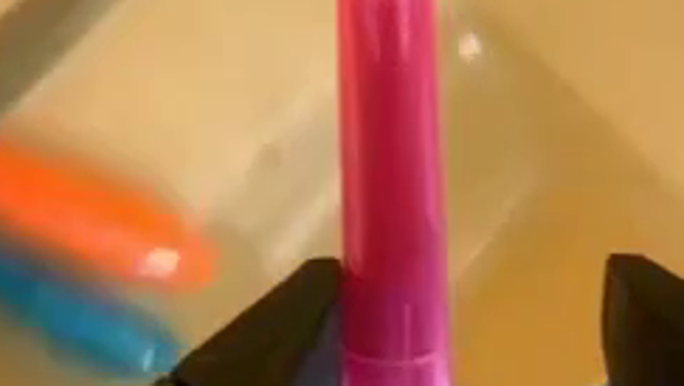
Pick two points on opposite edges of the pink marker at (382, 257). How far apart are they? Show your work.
Actual size ≈ 1.1 cm
Opposite edges: (344, 257), (446, 257)
Size in the image = 446 - 344 = 102 px
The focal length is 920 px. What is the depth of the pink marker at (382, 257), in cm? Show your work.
Distance = focal length * actual size / size in the image = 920 * 1.1 / 102 = 9.9 cm
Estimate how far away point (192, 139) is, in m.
0.18
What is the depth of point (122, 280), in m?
0.19
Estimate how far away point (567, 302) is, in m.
0.25
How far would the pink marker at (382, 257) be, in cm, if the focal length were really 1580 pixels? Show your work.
Distance = focal length * actual size / size in the image = 1580 * 1.1 / 102 = 17.0 cm
